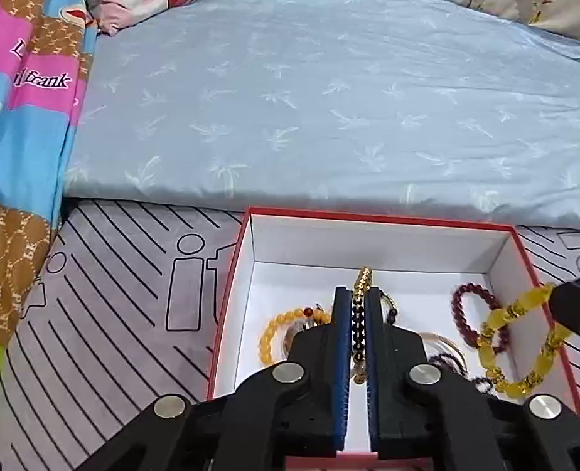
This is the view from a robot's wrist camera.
**Question:** I'd like the distance from the camera to the spot at x=424, y=435. Use cm. Number only.
**Answer:** 6.1

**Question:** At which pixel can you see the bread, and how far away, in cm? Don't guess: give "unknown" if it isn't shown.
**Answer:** unknown

**Question:** red box visible? Write 1 for yes and 0 for no.
**Answer:** 1

